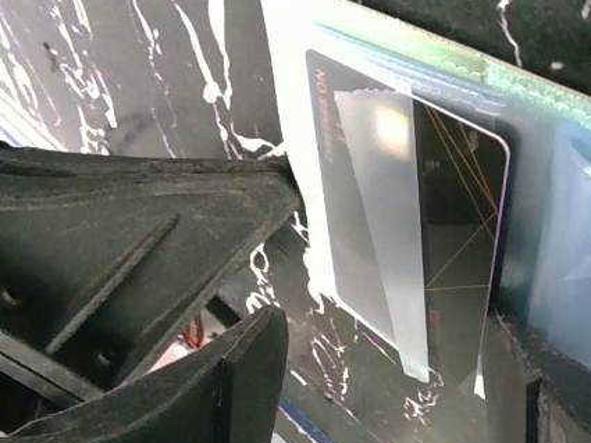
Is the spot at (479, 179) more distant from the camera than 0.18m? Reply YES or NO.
NO

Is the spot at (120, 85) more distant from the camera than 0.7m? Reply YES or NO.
NO

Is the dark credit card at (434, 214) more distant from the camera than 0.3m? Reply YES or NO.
NO

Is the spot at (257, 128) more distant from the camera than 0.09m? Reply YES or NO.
YES

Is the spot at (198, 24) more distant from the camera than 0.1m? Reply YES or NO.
YES

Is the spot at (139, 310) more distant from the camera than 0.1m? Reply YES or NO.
YES

